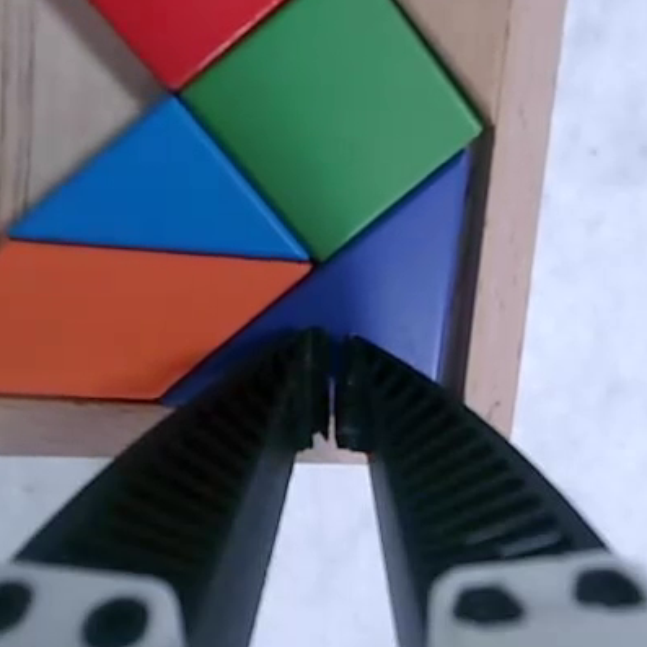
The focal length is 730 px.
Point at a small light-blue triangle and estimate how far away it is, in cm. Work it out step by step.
Position in the image: (162, 194)
Endpoints: (158, 250), (169, 98)
Span in pixels = √((169 - 158)² + (250 - 98)²) = 152 px
Actual span ≈ 2.4 cm
Depth = focal length × actual span / span in pixels = 730 × 2.4 / 152 = 11.5 cm
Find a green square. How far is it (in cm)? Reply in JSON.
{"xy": [334, 105], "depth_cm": 11.5}
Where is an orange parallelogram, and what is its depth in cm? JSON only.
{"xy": [74, 325], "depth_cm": 11.8}
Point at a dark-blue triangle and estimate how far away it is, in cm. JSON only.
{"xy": [390, 286], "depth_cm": 12.3}
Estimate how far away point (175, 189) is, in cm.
11.5
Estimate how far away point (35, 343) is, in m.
0.118
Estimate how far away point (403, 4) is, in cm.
11.7
